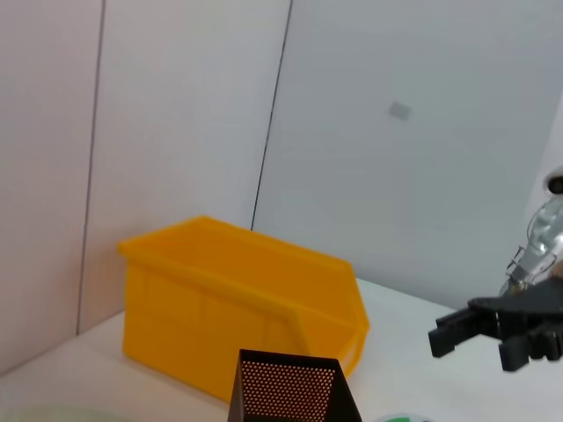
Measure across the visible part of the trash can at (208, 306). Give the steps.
True size: about 24.3 cm
Edges: (125, 280), (362, 356)
Size in the image = sqrt((362 - 125)^2 + (356 - 280)^2) = 249 px
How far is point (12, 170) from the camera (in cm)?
42.8
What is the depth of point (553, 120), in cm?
72.1
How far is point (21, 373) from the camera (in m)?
0.47
